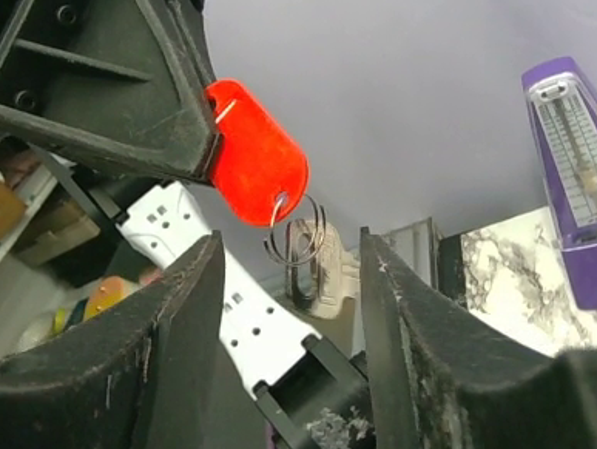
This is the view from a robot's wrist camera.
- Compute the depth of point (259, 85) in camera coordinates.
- 24.3 inches.
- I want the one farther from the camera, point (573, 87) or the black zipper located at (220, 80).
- Not found.
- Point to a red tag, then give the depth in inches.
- (255, 155), 5.7 inches
